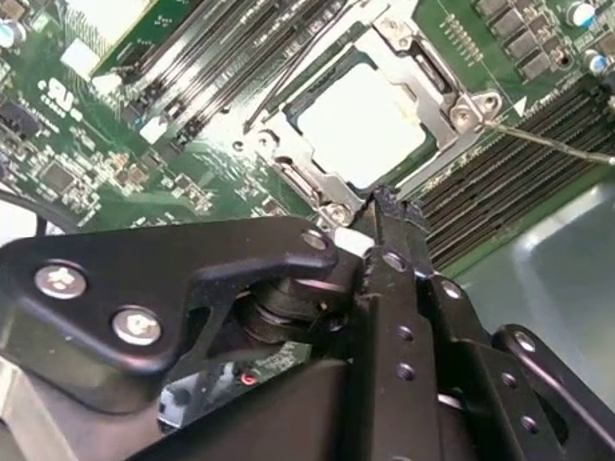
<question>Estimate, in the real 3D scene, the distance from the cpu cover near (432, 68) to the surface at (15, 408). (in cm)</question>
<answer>Around 18.6 cm, point to point.</answer>
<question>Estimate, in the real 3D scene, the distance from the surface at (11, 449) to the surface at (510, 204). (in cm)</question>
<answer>Around 21.4 cm, point to point.</answer>
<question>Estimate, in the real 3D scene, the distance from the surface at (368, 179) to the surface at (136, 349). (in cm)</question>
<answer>Around 17.4 cm, point to point.</answer>
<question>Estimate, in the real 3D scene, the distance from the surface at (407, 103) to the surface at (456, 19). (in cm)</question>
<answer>Around 3.6 cm, point to point.</answer>
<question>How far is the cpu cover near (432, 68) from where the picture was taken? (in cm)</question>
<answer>Its depth is about 21.0 cm.</answer>
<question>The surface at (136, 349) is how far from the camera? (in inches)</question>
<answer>The camera is 2.7 in from the surface at (136, 349).</answer>
